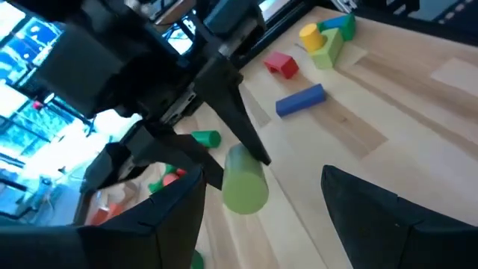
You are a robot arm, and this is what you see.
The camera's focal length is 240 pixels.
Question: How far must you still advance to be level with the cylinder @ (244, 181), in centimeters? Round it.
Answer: 3 centimeters.

